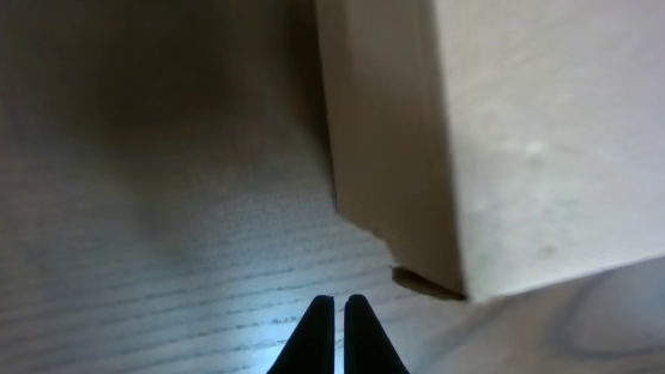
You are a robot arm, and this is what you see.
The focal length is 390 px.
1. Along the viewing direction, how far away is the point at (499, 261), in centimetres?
8.2 cm.
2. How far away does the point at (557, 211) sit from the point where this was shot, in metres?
0.086 m.
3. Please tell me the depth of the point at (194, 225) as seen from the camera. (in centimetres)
17.0 cm.
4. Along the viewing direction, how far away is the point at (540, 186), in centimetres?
8.5 cm.
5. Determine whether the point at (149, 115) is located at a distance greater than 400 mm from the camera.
Nope.
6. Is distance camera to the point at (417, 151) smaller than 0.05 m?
Nope.
